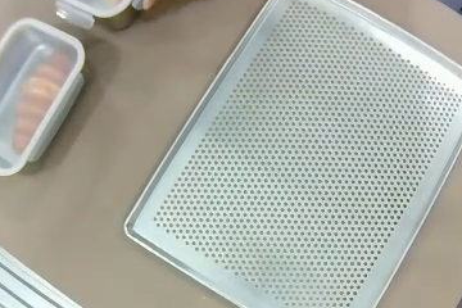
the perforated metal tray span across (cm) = 31.0
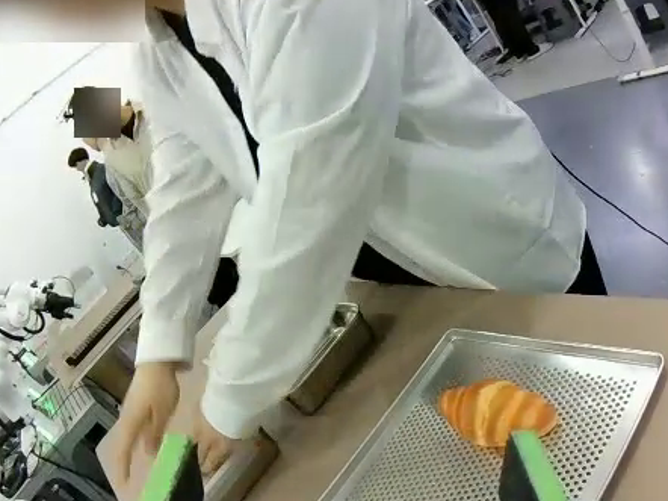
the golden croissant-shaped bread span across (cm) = 6.5
